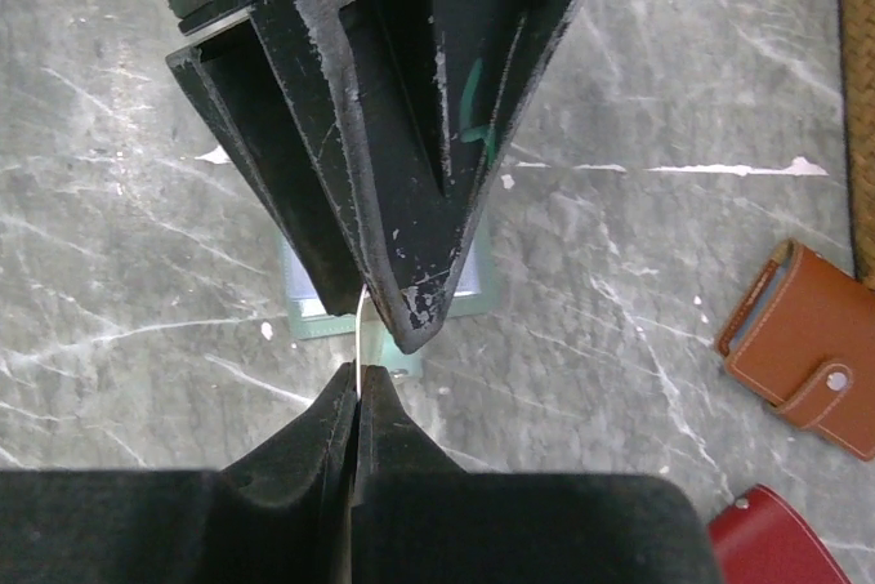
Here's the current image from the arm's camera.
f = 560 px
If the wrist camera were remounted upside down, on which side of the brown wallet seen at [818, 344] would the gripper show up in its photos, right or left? right
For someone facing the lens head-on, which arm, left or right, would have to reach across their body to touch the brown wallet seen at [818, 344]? right
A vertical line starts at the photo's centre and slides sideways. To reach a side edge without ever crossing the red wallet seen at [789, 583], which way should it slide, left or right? left
